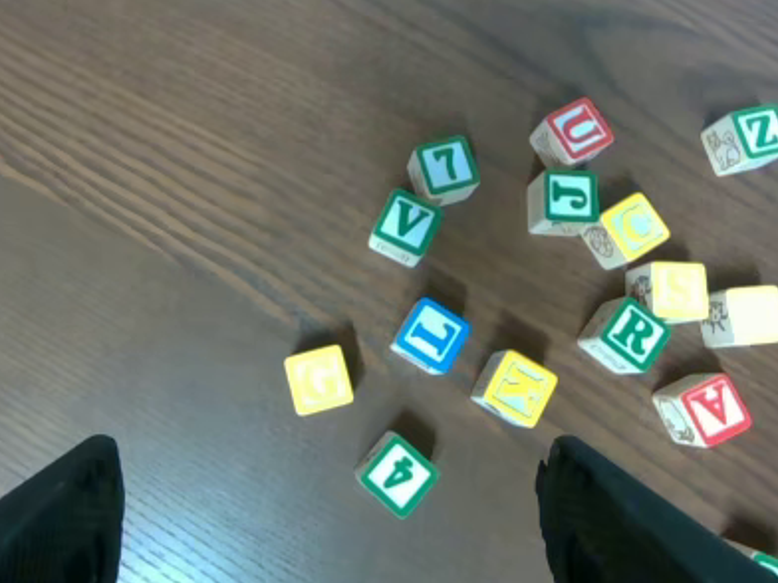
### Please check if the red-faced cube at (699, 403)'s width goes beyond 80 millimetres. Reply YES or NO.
NO

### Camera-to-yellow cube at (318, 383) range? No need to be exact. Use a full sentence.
The camera sees the yellow cube at (318, 383) at a depth of 330 millimetres.

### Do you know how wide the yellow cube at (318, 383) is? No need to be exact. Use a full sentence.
The real-world width of the yellow cube at (318, 383) is close to 28 millimetres.

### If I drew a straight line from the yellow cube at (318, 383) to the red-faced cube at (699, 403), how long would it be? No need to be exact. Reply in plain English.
Straight-line distance, the yellow cube at (318, 383) to the red-faced cube at (699, 403): 198 millimetres.

